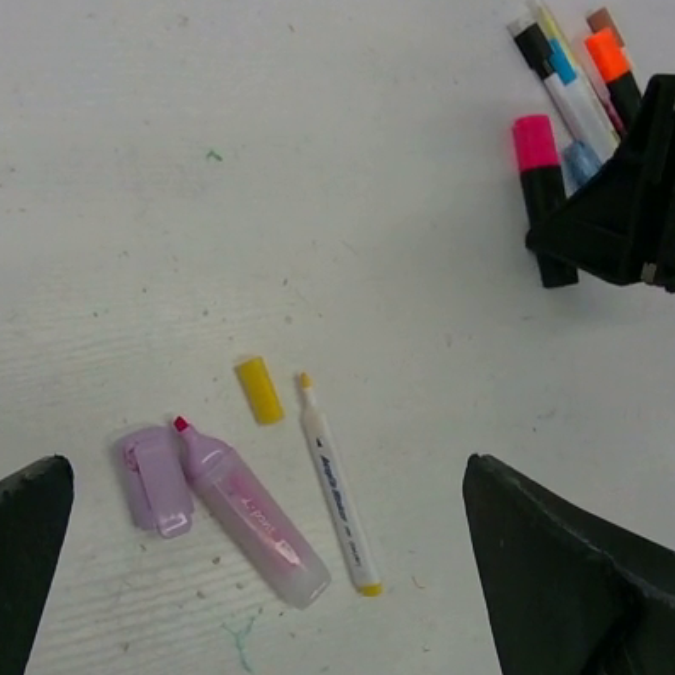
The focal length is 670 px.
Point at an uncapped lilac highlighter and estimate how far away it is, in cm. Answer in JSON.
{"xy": [255, 514], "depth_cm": 28.8}
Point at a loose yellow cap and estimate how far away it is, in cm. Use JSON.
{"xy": [259, 390], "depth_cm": 30.6}
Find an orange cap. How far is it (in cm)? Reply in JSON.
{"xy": [607, 56], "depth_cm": 43.7}
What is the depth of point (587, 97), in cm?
42.6
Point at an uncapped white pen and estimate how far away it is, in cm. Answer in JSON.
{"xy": [337, 485], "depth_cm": 32.0}
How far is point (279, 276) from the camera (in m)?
0.324
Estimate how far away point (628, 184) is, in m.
0.327
